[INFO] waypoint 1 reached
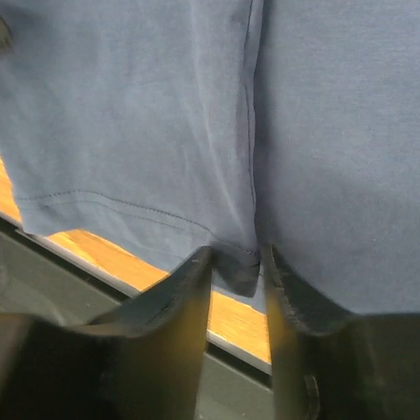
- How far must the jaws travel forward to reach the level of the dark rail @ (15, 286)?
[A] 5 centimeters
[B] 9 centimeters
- [A]
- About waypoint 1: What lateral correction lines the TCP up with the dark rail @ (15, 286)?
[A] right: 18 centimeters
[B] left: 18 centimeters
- [B]
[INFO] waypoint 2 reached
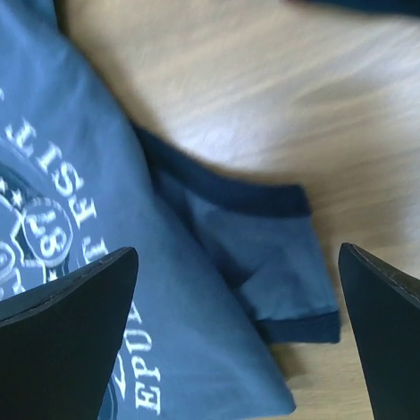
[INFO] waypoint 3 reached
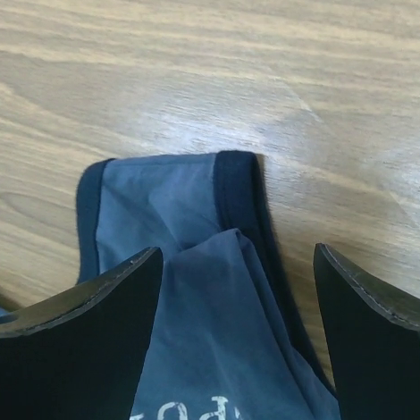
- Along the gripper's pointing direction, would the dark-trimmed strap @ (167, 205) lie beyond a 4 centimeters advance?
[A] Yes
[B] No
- [B]
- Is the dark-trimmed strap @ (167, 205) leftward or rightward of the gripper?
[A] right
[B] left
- [B]
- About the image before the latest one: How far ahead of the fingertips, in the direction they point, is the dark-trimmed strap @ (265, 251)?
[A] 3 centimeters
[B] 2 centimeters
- [B]
